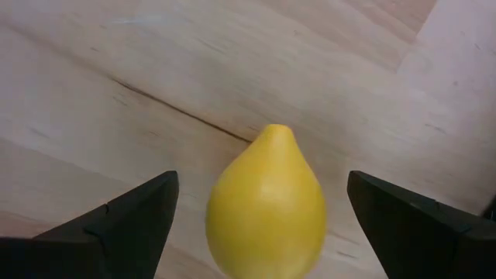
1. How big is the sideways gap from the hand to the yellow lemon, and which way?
Around 0.004 meters to the left.
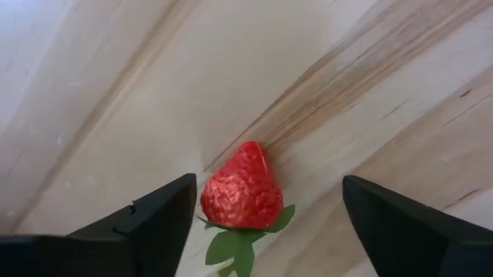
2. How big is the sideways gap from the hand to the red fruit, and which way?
Around 0.012 meters to the left.
